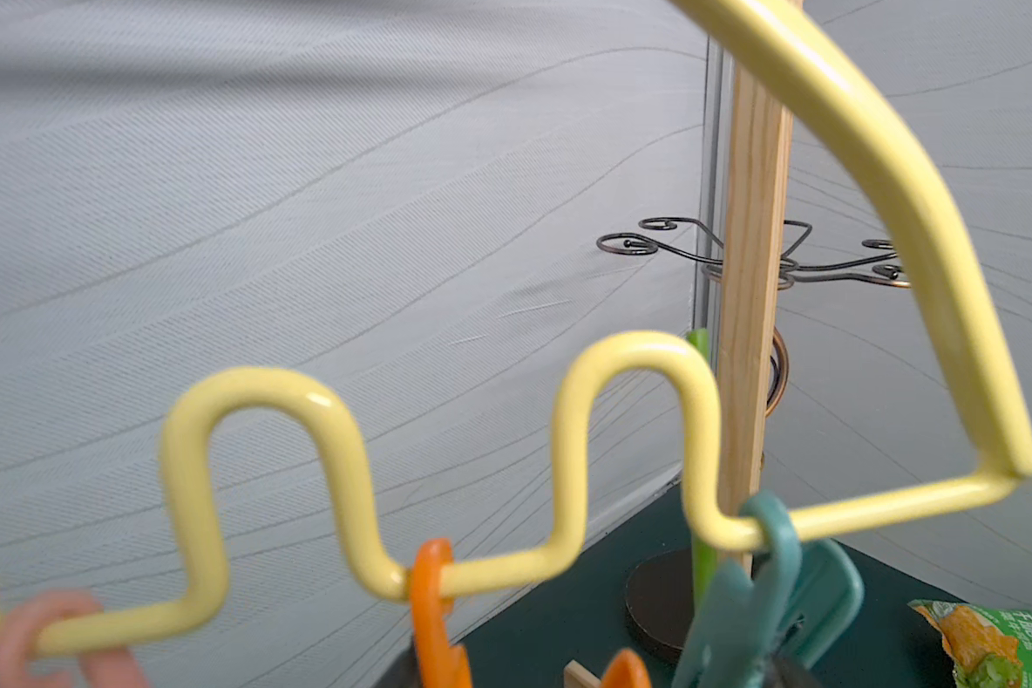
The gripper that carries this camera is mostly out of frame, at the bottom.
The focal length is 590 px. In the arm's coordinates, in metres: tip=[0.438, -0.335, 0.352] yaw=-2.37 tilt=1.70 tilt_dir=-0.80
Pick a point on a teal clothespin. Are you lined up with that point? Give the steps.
Teal clothespin: pixel (726, 659)
Spot straight below the gripper: (600, 687)
Gap right in the picture ≈ 0.021 m
Gap up in the picture ≈ -0.002 m
Picture right, in the arm's axes = (cos(yaw), sin(yaw)) = (cos(-2.37), sin(-2.37)) = (-0.717, -0.697)
Picture up, in the arm's axes = (-sin(yaw), cos(yaw)) = (0.697, -0.717)
Move = gap right × picture right + gap up × picture up = 0.021 × (-0.717, -0.697) + (-0.002) × (0.697, -0.717) = (-0.016, -0.013) m
New position = tip + move = (0.438, -0.335) + (-0.016, -0.013) = (0.422, -0.348) m
Distance to move = √((-0.016)² + (-0.013)²) = 0.021 m
Lined up (within 0.02 m)? 0.021 ≥ 0.02, so no
